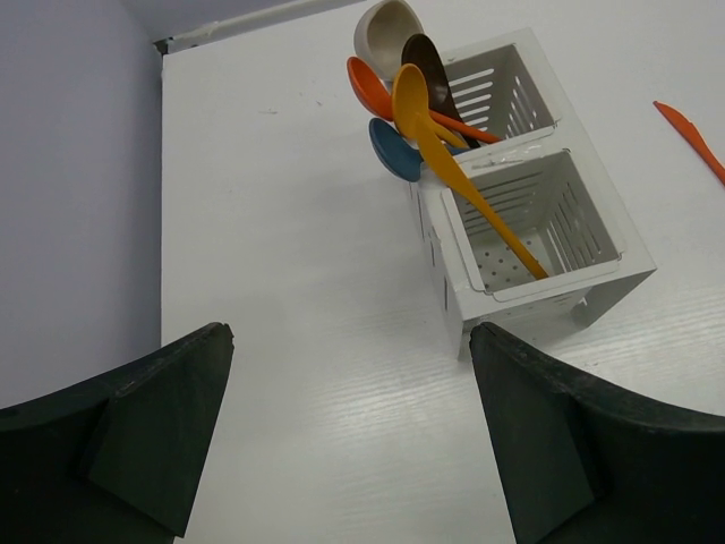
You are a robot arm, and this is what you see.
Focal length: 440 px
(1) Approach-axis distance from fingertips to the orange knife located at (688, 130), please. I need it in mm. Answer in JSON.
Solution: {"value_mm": 270}
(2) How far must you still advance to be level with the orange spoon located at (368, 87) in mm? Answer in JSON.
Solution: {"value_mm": 158}
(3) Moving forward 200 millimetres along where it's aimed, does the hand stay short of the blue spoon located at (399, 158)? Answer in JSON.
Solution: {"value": false}
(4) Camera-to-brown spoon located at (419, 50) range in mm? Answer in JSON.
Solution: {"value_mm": 276}
